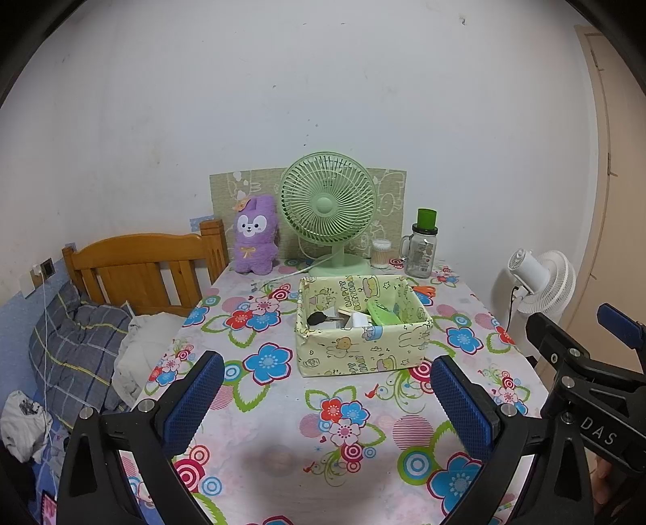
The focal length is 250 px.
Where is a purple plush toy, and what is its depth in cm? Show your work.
Position in the image: (256, 221)
Endpoints: (235, 234), (275, 234)
Size in pixels = 275 - 235 = 40 px
Physical size ≈ 11.3 cm
Distance = focal length · physical size / size in pixels = 250 · 11.3 / 40 = 70.6 cm
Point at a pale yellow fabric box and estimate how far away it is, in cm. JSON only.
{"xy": [373, 349], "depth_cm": 34.1}
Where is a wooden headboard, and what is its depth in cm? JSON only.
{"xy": [126, 261], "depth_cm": 73.6}
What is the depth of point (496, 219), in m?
0.720
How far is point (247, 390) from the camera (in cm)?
34.3
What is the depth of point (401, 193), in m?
0.694
